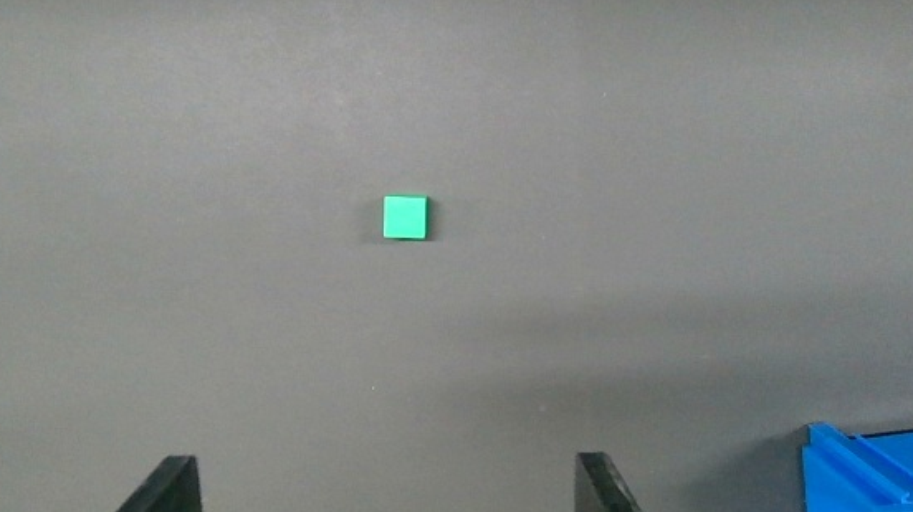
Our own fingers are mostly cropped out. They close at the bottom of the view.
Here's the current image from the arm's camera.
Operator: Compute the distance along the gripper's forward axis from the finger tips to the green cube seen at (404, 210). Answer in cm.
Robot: 39.7 cm
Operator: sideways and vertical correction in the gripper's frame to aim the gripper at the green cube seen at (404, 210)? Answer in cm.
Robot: left 1.3 cm / up 6.6 cm
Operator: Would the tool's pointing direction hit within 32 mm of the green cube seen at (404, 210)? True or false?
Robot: false
